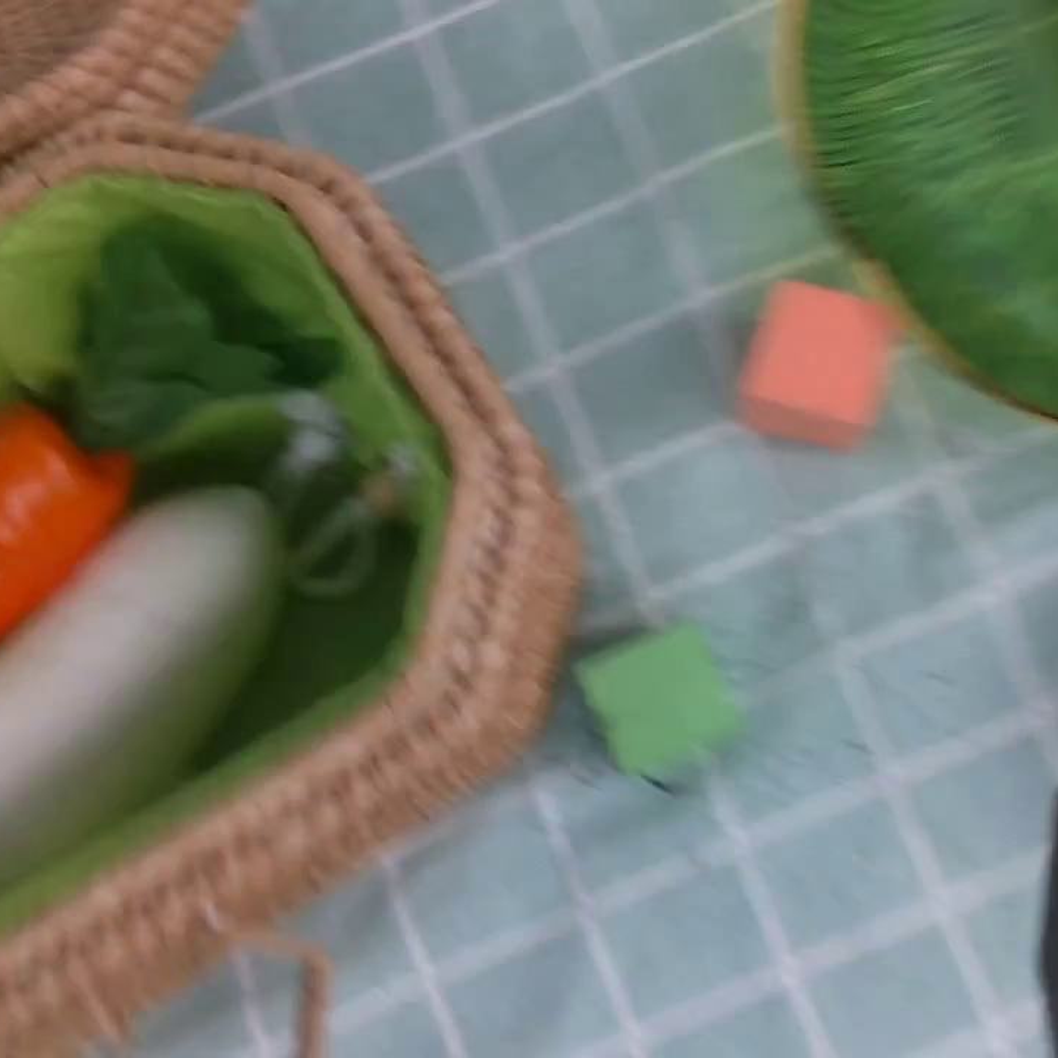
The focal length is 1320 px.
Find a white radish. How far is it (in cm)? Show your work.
Location: (75, 689)
Opposite edges: (19, 628), (167, 775)
Size in pixels = √((167 - 19)² + (775 - 628)²) = 209 px
True size ≈ 5.5 cm
Depth = focal length × true size / size in pixels = 1320 × 5.5 / 209 = 34.7 cm
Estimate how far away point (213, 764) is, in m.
0.395
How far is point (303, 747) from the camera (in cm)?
29.0
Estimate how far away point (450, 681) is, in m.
0.297
